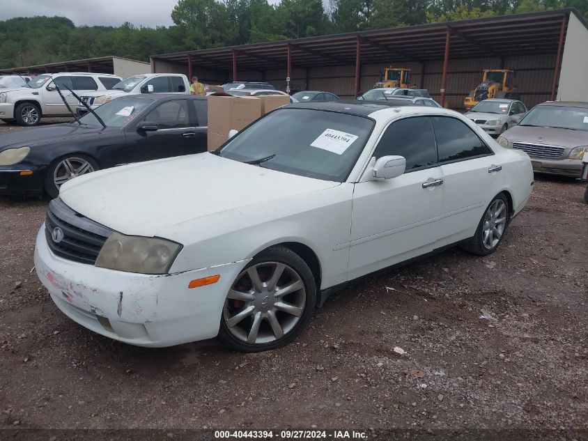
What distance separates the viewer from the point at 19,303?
360 centimetres

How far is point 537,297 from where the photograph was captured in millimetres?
4108

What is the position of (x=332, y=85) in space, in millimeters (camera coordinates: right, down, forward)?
(3060, -10691, 38029)

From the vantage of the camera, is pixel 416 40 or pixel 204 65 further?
pixel 204 65

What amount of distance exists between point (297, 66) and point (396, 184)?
36836 mm

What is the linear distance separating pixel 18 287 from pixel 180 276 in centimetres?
212

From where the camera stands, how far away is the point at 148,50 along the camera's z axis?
72.9 m

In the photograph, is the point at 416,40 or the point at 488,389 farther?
the point at 416,40

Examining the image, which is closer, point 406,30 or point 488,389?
point 488,389

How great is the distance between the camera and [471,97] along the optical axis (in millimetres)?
24993

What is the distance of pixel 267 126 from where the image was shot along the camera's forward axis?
418 centimetres

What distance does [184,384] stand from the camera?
8.92ft

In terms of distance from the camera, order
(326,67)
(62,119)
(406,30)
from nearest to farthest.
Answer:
(62,119)
(406,30)
(326,67)

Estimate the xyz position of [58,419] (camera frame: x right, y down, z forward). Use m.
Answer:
(-1.18, 1.00, 2.41)

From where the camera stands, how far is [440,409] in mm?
2605

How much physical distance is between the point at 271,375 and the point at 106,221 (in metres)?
1.31

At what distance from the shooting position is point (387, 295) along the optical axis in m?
4.02

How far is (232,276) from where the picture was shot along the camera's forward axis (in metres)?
2.70

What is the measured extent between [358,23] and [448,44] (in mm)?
48623

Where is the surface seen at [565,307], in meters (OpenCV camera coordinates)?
(2.22, 0.71, 3.94)

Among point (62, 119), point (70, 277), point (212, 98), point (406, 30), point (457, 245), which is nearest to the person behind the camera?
point (70, 277)

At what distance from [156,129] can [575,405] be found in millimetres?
5751

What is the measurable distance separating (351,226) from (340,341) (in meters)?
0.78
